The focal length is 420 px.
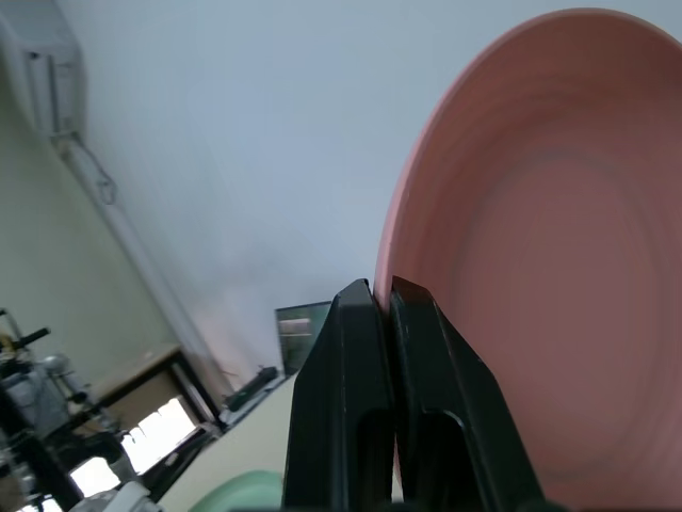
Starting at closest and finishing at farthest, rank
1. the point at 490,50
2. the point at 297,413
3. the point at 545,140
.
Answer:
the point at 297,413 < the point at 490,50 < the point at 545,140

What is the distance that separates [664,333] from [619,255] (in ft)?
0.116

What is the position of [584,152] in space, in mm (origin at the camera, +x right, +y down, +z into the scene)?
(89, -37, 149)

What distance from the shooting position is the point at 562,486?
135mm

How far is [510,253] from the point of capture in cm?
13.5

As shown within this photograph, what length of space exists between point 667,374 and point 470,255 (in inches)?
3.82

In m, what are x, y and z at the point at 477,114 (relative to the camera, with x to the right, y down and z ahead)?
(0.040, -0.039, 0.116)

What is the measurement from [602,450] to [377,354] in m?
0.125

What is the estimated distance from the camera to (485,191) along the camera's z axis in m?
0.132

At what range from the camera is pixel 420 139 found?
0.090m

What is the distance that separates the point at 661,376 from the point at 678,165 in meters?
0.079

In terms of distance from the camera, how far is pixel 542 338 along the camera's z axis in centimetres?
13.8

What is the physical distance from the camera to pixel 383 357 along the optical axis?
0.226ft

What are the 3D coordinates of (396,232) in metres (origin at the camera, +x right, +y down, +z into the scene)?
(0.013, -0.005, 0.088)

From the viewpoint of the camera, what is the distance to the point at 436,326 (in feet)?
0.245

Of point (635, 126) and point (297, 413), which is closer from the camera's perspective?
point (297, 413)

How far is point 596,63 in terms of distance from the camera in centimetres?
13.0

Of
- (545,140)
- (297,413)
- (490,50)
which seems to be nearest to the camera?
(297,413)

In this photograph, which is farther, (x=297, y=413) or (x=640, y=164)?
(x=640, y=164)

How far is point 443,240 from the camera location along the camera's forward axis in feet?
0.405

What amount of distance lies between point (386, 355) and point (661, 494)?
0.140 metres

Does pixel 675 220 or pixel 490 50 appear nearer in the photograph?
pixel 490 50
